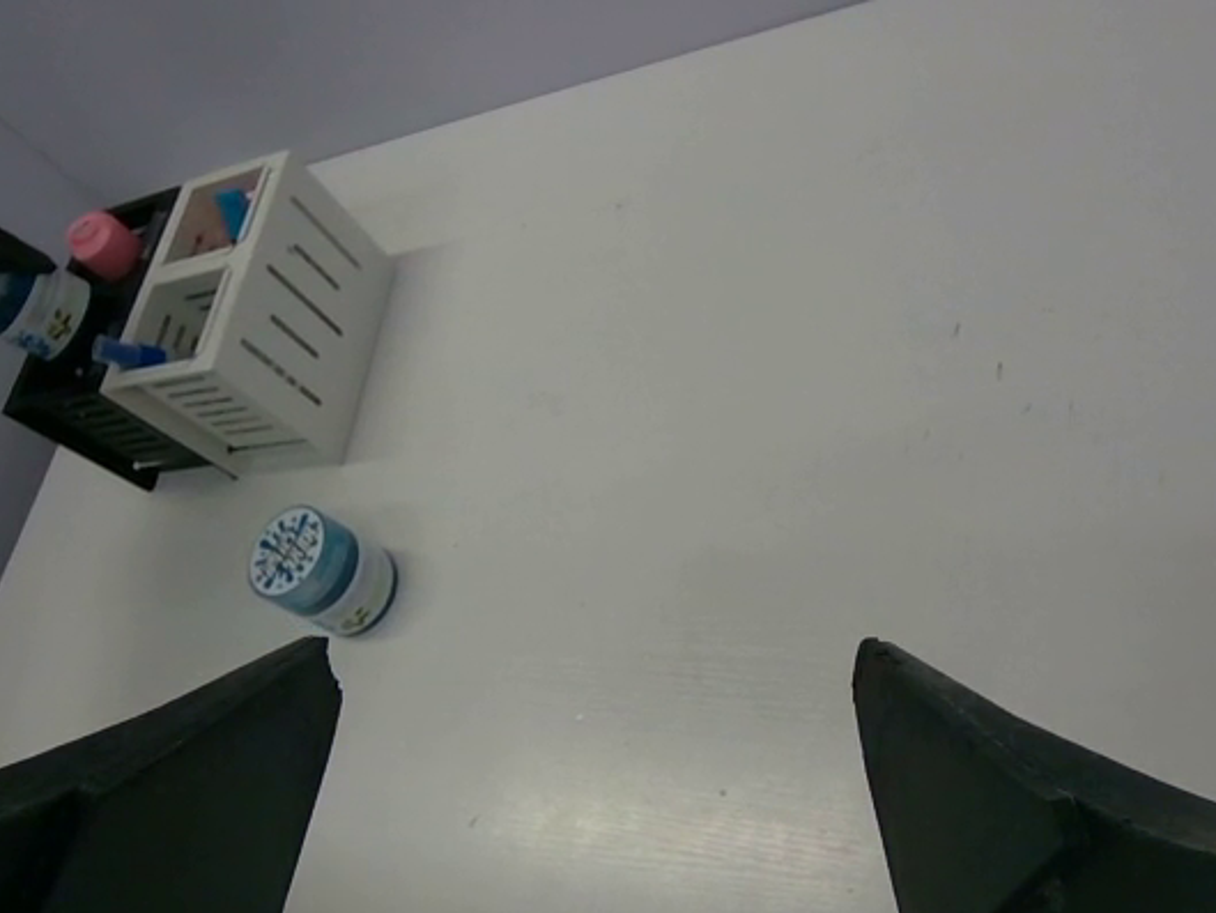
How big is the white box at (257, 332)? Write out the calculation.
Actual size ~ 22.2 cm
Edge pixels: (207, 458), (318, 183)
Size in the image = sqrt((318 - 207)**2 + (458 - 183)**2) = 297 px
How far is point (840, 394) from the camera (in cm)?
51.5
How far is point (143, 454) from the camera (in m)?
0.721
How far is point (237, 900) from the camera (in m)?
0.114
